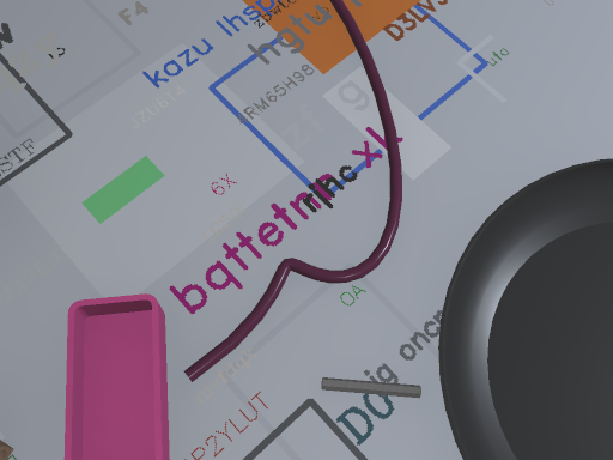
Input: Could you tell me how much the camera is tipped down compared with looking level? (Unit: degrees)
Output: 67°
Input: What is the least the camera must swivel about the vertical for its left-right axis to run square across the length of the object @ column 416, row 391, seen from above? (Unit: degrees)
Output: 88°
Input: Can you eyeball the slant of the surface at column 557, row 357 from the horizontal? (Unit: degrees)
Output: 0°
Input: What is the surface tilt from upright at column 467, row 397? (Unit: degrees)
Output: 63°
